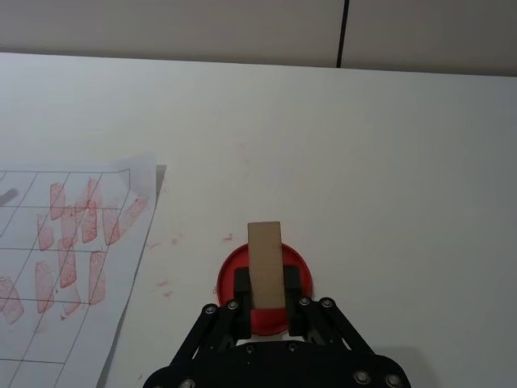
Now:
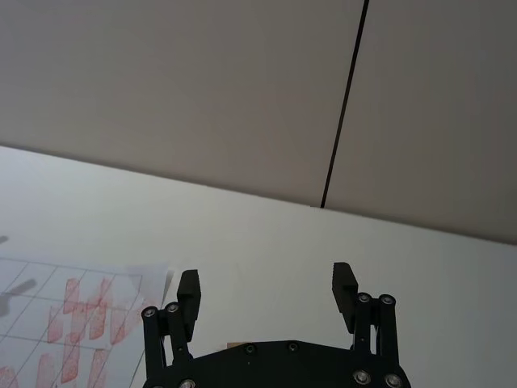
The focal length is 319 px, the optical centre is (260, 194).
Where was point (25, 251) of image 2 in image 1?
[0, 161]
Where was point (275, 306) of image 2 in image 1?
[289, 187]
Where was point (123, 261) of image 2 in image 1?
[108, 158]
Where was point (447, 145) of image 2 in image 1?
out of view
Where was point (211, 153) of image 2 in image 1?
[193, 18]
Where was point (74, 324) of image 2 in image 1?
[65, 229]
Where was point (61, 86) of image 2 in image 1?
out of view
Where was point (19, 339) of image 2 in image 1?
[11, 250]
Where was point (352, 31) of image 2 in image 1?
out of view
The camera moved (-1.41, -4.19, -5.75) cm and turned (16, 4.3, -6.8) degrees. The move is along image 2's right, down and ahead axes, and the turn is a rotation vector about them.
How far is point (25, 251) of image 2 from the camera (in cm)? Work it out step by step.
Match in image 1: (0, 161)
Lens distortion: small
With the camera's turn undone = (0, 161) rotated by (-16, -4.3, 6.8) degrees = (-41, 217)
Disparity in x = -41 − 25 = -66 px
Pixels from centre = -41 − 260 = -301 px
Depth = (focal length × move right − pixels from centre × move ahead) ÷ disparity = (319 × (-1.41) − (-301) × (-5.75)) ÷ (-66) = (-449.79 − 1730.75) ÷ (-66) = -2180.54 ÷ (-66) = 33.0 cm
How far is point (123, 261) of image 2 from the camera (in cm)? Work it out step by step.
Match in image 1: (108, 158)
Lens distortion: small
With the camera's turn undone = (108, 158) rotated by (-16, -4.3, 6.8) degrees = (78, 228)
Disparity in x = 78 − 123 = -45 px
Pixels from centre = 78 − 260 = -182 px
Depth = (focal length × move right − pixels from centre × move ahead) ÷ disparity = (319 × (-1.41) − (-182) × (-5.75)) ÷ (-45) = (-449.79 − 1046.5) ÷ (-45) = -1496.29 ÷ (-45) = 33.3 cm
